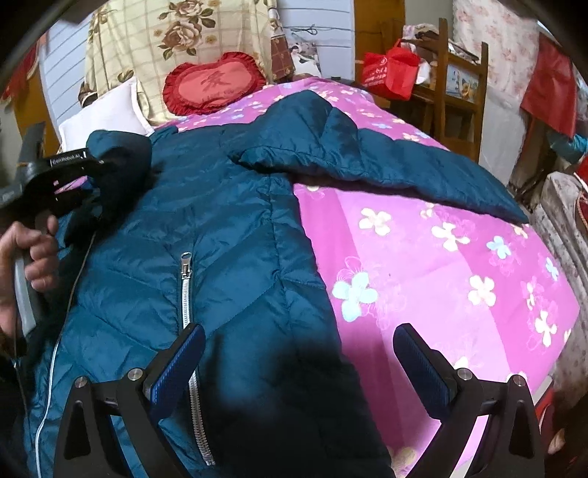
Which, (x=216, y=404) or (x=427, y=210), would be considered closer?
(x=216, y=404)

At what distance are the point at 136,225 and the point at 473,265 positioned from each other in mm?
371

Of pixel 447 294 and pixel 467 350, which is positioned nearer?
pixel 467 350

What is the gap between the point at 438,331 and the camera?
0.15 m

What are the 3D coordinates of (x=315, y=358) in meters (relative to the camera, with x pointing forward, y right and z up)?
(0.123, 0.011, -0.057)

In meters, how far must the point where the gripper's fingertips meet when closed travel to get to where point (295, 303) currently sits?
0.02

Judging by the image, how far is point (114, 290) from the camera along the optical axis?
0.16 m

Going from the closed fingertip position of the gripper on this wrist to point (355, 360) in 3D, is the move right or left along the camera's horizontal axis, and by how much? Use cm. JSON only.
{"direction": "right", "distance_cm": 4.0}

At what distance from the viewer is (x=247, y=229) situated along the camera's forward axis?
7.50 inches

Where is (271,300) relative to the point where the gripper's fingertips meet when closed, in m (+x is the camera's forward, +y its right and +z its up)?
(0.017, -0.017, 0.010)

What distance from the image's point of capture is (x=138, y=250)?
187 millimetres

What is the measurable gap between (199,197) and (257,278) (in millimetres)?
142

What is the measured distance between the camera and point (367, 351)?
14.4 centimetres

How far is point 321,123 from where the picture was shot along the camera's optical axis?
264 mm

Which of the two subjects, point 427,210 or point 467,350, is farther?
point 427,210

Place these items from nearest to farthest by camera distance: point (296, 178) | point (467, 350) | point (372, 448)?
point (372, 448)
point (467, 350)
point (296, 178)

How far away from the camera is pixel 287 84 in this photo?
0.75 m

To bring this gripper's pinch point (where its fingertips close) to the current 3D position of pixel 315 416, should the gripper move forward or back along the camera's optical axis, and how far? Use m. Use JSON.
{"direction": "back", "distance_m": 0.027}

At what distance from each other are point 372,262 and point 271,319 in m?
0.10

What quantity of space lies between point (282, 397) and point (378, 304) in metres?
0.10

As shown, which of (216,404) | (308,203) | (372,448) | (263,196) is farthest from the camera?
(308,203)

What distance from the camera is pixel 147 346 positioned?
0.13 metres

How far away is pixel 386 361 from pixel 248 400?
0.10 m

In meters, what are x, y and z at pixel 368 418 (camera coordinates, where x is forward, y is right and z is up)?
(0.101, 0.041, -0.090)

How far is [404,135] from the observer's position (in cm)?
39.6

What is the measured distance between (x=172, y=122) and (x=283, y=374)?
1.00m

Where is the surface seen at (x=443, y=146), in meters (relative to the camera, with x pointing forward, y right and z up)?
(0.368, 0.320, 0.246)
